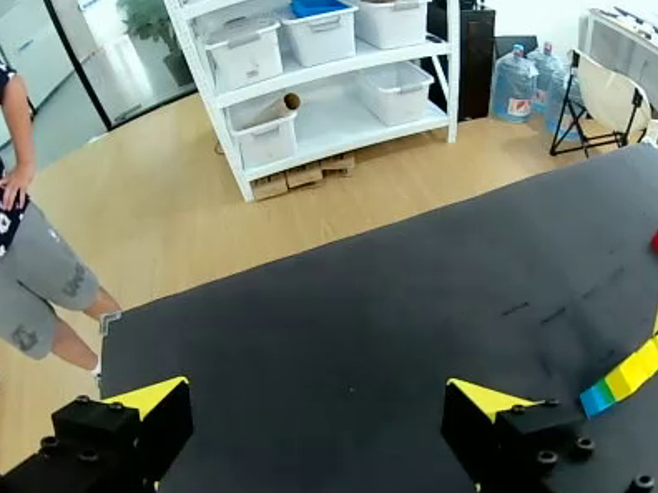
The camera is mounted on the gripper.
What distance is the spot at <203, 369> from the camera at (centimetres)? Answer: 38.0 centimetres
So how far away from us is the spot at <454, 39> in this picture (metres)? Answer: 1.305 metres
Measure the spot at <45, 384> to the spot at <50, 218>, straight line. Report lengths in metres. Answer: 1.328 metres
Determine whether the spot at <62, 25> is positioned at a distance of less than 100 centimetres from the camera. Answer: no
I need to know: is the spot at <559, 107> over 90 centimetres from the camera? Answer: yes
